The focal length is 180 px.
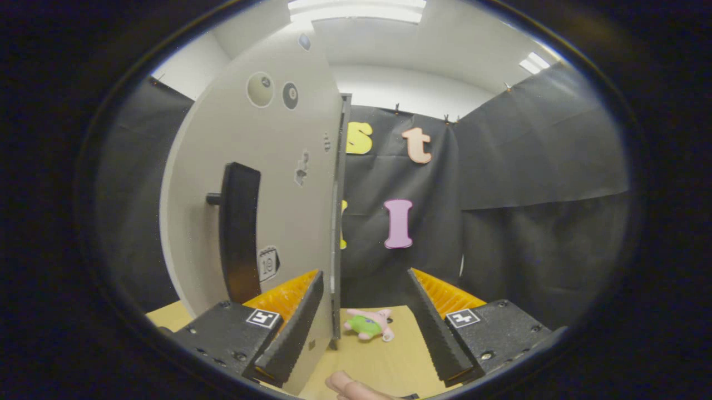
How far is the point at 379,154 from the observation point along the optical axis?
3.436 feet

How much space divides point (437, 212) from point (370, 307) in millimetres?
798

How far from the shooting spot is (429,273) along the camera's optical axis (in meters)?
1.011

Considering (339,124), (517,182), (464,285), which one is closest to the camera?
(339,124)

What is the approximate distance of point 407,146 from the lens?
41.50 inches

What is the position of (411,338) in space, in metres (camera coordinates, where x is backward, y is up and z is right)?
(-0.515, -0.591, 0.194)

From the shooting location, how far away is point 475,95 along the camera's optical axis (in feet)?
3.996

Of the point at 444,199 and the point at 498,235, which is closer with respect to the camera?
the point at 498,235

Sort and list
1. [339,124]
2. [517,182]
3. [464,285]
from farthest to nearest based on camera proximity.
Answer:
[464,285] → [517,182] → [339,124]

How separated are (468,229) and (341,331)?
0.926 meters

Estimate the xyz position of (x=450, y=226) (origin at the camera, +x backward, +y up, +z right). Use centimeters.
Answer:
(-101.9, -13.8, 54.0)

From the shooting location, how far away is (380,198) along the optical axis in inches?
40.46

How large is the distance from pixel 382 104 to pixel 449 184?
83.8cm

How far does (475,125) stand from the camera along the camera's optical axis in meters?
0.869

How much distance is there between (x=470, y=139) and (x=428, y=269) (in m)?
0.971

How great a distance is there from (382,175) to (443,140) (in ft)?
1.702

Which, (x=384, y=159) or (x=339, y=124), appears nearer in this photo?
(x=339, y=124)

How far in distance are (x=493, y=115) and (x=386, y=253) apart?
114.1 centimetres

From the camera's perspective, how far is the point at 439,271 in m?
1.009

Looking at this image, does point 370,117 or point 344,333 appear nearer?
point 344,333

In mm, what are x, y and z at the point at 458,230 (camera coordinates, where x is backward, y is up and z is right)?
(-1008, -167, 597)

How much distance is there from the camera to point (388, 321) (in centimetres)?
64.0

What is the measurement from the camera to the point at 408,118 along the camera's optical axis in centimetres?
108.5
